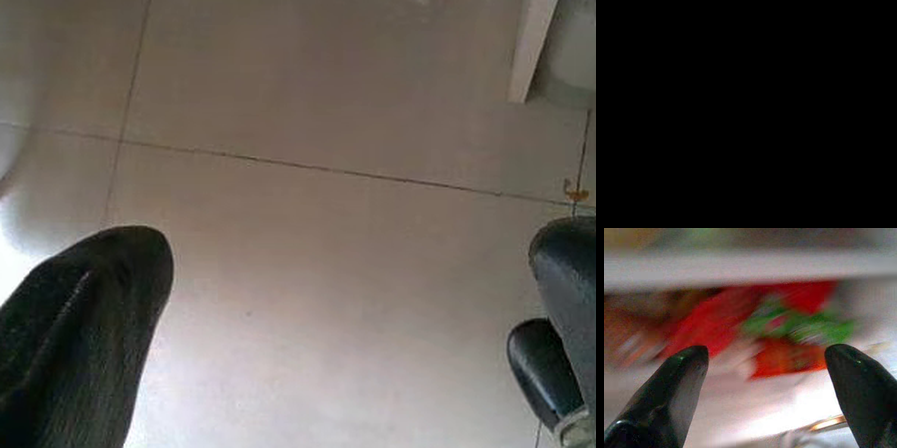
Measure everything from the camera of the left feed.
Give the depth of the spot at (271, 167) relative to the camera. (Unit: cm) 67.6
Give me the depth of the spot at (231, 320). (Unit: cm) 67.6
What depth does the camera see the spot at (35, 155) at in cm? 75.8
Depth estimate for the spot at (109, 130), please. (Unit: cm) 73.4
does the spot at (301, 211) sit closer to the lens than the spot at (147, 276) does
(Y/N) N
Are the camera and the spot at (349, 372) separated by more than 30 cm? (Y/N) Y
